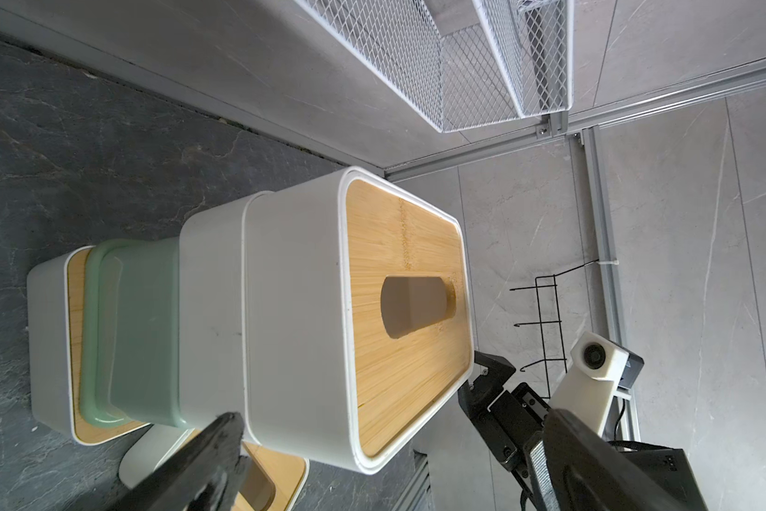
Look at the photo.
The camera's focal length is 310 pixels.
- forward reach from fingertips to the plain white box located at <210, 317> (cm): 6.8
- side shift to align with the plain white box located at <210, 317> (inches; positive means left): 3.8
